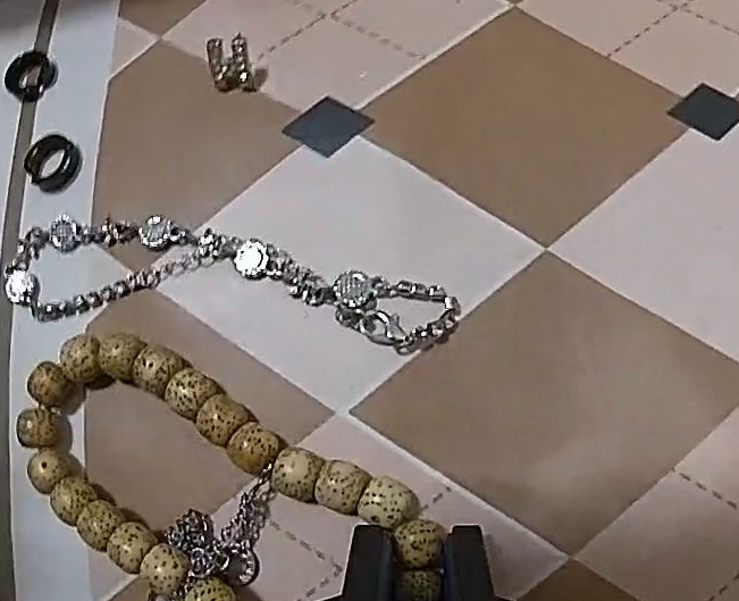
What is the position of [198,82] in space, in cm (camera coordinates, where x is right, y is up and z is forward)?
(-4.0, 5.1, 15.3)

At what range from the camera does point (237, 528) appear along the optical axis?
0.128 m

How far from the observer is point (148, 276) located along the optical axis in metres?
0.142

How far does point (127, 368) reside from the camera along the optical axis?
13.6 centimetres

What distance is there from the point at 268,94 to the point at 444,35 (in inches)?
1.62

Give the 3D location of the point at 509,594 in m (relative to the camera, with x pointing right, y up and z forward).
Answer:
(0.025, -0.053, 0.116)

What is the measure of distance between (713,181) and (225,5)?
11.9 cm

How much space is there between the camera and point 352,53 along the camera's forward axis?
151 mm

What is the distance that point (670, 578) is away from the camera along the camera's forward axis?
0.111 metres

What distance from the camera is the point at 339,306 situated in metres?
0.136

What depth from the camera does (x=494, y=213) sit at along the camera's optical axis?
0.452 ft

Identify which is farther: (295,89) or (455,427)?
(295,89)

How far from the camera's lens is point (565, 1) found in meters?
0.149

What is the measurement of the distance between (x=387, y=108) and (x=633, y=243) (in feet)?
0.192

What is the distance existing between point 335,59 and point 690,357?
0.098m

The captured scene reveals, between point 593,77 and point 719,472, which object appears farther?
point 593,77

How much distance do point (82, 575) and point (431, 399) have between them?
0.266ft

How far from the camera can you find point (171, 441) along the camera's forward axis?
0.134 metres

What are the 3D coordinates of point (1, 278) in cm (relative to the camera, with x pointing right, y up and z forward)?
(-8.5, 0.7, 14.6)

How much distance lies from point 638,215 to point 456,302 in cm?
4.1
